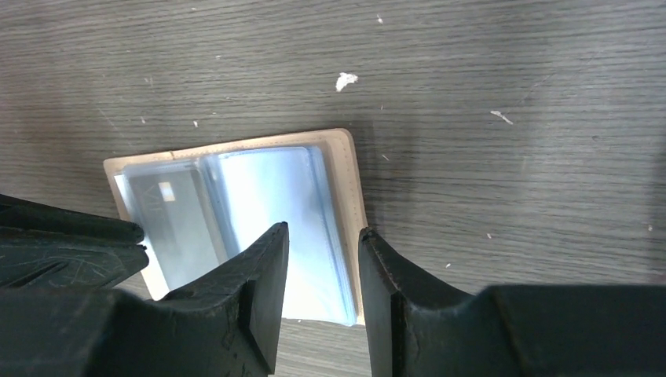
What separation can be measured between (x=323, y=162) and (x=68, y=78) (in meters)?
0.159

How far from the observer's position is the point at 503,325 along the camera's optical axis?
3.4 centimetres

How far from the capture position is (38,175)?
0.743 feet

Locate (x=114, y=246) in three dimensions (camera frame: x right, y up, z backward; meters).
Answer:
(-0.109, -0.027, -0.171)

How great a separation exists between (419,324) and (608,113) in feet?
0.400

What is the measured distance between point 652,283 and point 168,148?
0.759 ft

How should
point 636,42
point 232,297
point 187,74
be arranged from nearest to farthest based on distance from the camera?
point 232,297 → point 636,42 → point 187,74

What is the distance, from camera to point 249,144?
167 mm

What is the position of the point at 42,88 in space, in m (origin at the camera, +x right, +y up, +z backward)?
(-0.170, 0.062, -0.199)

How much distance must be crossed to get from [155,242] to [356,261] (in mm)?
122

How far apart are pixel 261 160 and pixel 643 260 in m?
0.163

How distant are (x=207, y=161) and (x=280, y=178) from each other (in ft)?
0.133

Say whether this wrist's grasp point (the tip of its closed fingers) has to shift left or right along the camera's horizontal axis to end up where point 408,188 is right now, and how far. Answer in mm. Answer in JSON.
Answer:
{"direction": "right", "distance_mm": 38}

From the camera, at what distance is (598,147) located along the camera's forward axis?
0.125 m

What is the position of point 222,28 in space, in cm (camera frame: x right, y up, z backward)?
(-4.8, 7.5, -15.4)

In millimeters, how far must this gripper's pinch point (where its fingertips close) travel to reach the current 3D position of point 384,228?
32

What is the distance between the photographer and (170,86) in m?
0.172

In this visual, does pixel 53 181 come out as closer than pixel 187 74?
No

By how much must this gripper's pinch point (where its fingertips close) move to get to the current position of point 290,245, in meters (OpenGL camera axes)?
(-0.016, -0.008, -0.021)

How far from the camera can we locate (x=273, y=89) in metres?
0.156

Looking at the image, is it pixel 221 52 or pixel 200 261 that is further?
pixel 200 261

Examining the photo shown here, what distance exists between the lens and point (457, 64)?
130 mm

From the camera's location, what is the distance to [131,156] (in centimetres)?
19.4

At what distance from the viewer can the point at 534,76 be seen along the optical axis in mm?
124

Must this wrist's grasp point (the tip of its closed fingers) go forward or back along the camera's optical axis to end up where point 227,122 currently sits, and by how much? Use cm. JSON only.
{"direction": "forward", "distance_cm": 2.0}

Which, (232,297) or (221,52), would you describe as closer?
(232,297)

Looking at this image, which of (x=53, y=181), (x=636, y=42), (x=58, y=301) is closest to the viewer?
(x=58, y=301)
